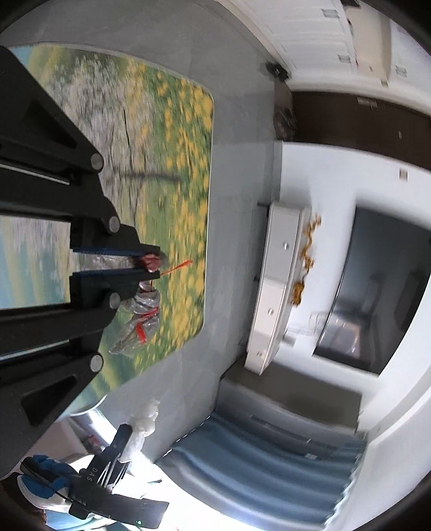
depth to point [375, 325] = 1.34 m.
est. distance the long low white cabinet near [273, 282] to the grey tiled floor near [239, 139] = 1.18 m.
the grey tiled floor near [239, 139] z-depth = 1.19 m.
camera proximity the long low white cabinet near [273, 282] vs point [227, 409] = The long low white cabinet near [273, 282].
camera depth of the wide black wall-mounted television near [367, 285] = 1.36 m.
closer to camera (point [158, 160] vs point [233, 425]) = Point [158, 160].
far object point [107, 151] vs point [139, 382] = Point [139, 382].
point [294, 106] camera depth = 1.78 m.
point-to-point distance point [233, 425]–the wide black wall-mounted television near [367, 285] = 2.34 m.
